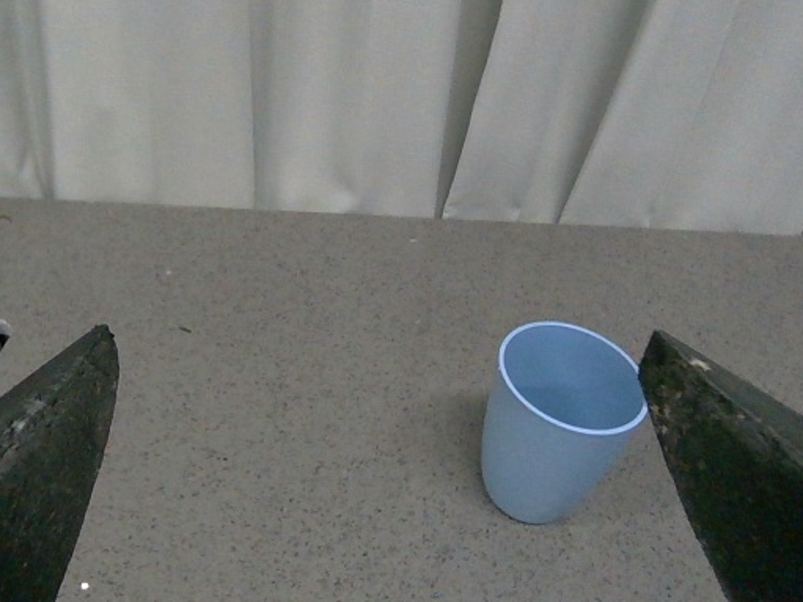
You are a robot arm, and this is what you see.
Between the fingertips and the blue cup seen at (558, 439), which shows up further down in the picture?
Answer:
The blue cup seen at (558, 439).
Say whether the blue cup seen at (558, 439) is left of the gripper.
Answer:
Nope.
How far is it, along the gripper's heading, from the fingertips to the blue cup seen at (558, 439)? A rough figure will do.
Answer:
0.15 m.
